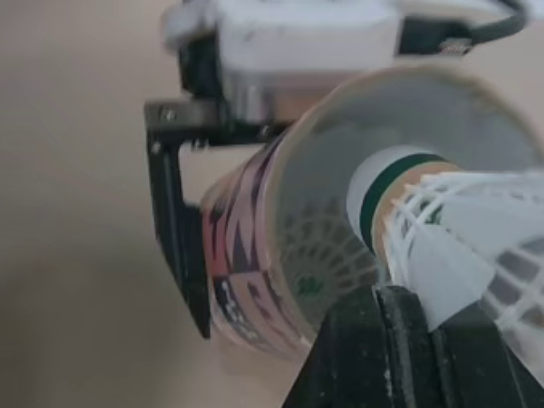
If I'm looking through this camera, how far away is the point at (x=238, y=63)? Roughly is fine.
0.16 metres.
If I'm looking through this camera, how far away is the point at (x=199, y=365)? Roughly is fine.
0.23 metres.
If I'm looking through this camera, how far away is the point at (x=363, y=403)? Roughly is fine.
0.06 metres.
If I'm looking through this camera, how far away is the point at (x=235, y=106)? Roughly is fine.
0.18 metres.
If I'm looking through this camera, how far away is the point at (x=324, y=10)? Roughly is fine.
0.17 metres.
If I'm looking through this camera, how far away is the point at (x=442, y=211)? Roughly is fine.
0.10 metres.
